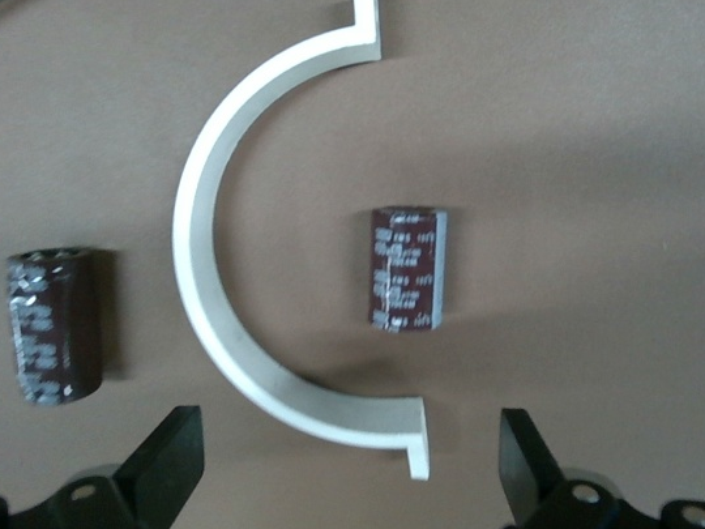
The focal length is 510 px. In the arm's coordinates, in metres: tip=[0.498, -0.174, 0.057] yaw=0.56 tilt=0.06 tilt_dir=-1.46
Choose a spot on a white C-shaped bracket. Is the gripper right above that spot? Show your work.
White C-shaped bracket: pixel (368, 422)
Going straight down, the gripper lands at: (363, 361)
Gap right in the image ≈ 0.003 m
Gap up in the image ≈ -0.020 m
Image right, in the arm's axes = (cos(yaw), sin(yaw)) = (cos(0.56), sin(0.56)) = (0.847, 0.531)
Image up, in the arm's axes = (-sin(yaw), cos(yaw)) = (-0.531, 0.847)
Move = gap right × image right + gap up × image up = 0.003 × (0.847, 0.531) + (-0.020) × (-0.531, 0.847) = (0.013, -0.015) m
New position = tip + move = (0.498, -0.174) + (0.013, -0.015) = (0.511, -0.189) m
Length of the move = √(0.013² + (-0.015)²) = 0.01985 m
Lined up (within 0.02 m)? 0.01985 < 0.02, so yes
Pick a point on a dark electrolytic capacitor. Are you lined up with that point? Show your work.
Dark electrolytic capacitor: pixel (409, 233)
Going straight down, the gripper lands at: (363, 361)
Gap right in the image ≈ 0.020 m
Gap up in the image ≈ 0.062 m
Image right, in the arm's axes = (cos(yaw), sin(yaw)) = (cos(0.56), sin(0.56)) = (0.847, 0.531)
Image up, in the arm's axes = (-sin(yaw), cos(yaw)) = (-0.531, 0.847)
Move = gap right × image right + gap up × image up = 0.020 × (0.847, 0.531) + 0.062 × (-0.531, 0.847) = (-0.016, 0.063) m
New position = tip + move = (0.498, -0.174) + (-0.016, 0.063) = (0.482, -0.111) m
Length of the move = √((-0.016)² + 0.063²) = 0.065 m
Lined up (within 0.02 m)? 0.065 ≥ 0.02, so no
